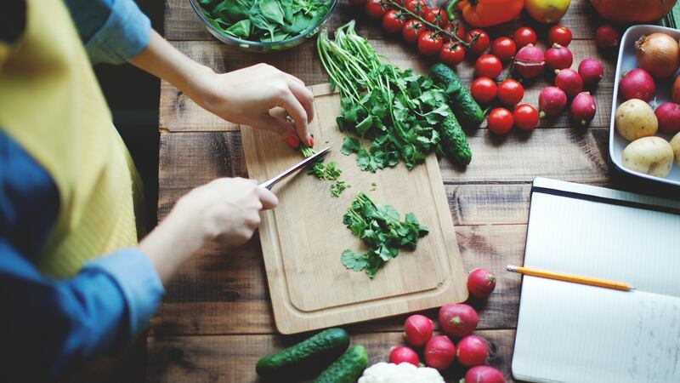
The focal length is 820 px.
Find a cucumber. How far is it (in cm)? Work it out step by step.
Position in the image: (305, 355)
Endpoints: (257, 372), (348, 338)
Size in the image = √((348 − 257)² + (372 − 338)²) = 97 px
True size ≈ 12.2 cm
Depth = focal length × true size ÷ size in the image = 820 × 12.2 ÷ 97 = 103.1 cm
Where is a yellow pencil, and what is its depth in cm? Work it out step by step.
Position in the image: (571, 278)
Endpoints: (507, 268), (634, 288)
Size in the image = √((634 − 507)² + (288 − 268)²) = 129 px
True size ≈ 16.8 cm
Depth = focal length × true size ÷ size in the image = 820 × 16.8 ÷ 129 = 106.8 cm
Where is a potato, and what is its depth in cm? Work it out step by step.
Position in the image: (648, 156)
Endpoints: (622, 154), (672, 158)
Size in the image = √((672 − 622)² + (158 − 154)²) = 50 px
True size ≈ 6.6 cm
Depth = focal length × true size ÷ size in the image = 820 × 6.6 ÷ 50 = 108.2 cm
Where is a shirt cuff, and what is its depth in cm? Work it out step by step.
Position in the image: (133, 283)
Endpoints: (116, 251), (150, 317)
Size in the image = √((150 − 116)² + (317 − 251)²) = 74 px
True size ≈ 7.5 cm
Depth = focal length × true size ÷ size in the image = 820 × 7.5 ÷ 74 = 83.1 cm
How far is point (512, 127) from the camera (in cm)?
114.4
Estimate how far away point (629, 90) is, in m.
1.124
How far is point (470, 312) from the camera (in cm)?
104.4
